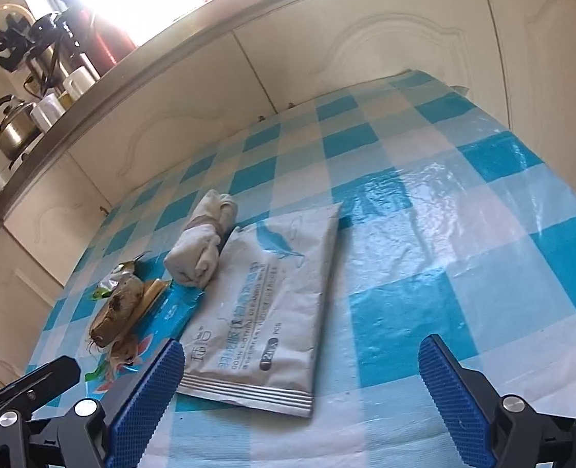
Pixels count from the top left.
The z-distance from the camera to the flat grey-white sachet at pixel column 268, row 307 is 17.7 cm.
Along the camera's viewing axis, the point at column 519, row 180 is 17.2 cm out.
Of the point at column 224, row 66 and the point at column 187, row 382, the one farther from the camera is the point at column 224, row 66.
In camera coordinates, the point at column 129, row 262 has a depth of 29.2 cm.
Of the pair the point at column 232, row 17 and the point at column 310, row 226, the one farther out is the point at column 232, row 17.
